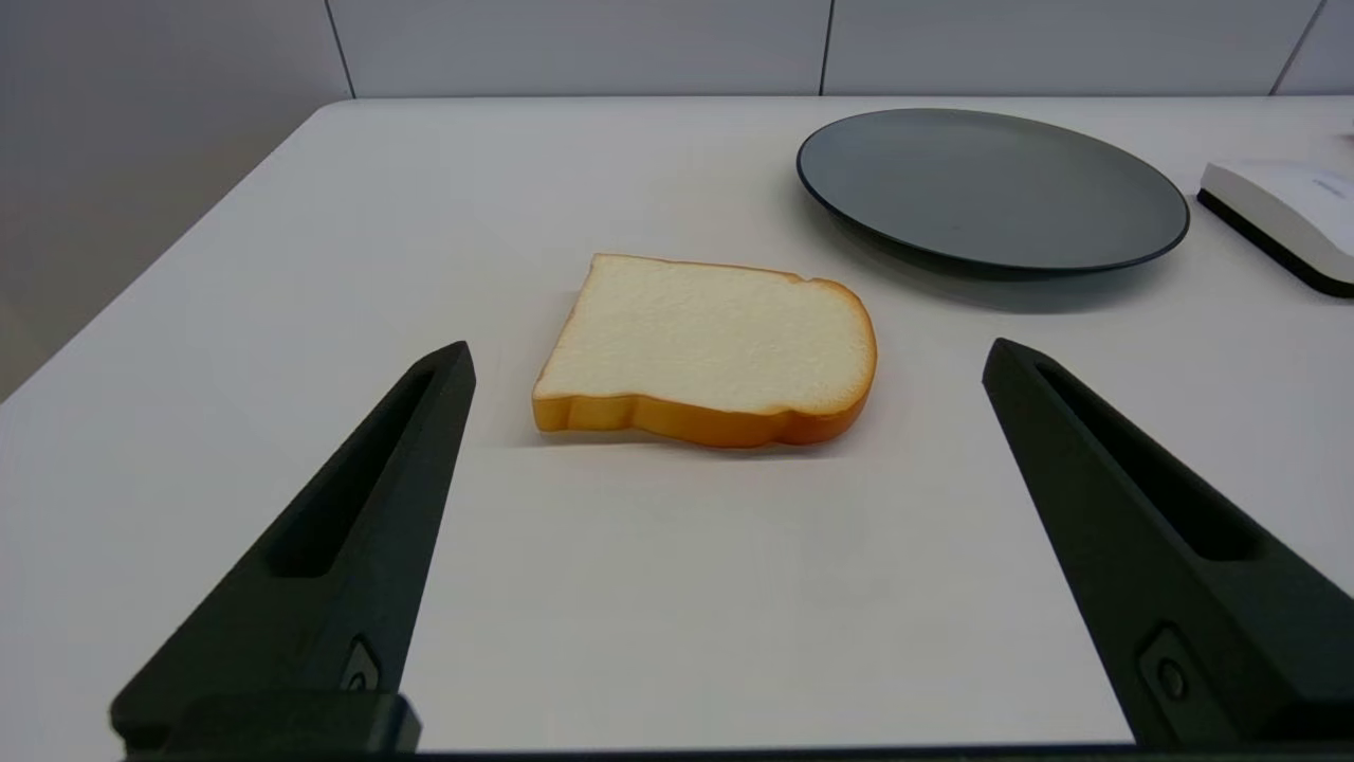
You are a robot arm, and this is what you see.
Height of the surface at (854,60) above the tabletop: 2.7 cm
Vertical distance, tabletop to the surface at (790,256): 0.0 cm
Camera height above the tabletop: 19.9 cm
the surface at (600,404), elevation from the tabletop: 1.7 cm
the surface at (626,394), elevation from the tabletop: 2.0 cm
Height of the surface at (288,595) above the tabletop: 13.7 cm
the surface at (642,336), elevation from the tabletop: 2.1 cm
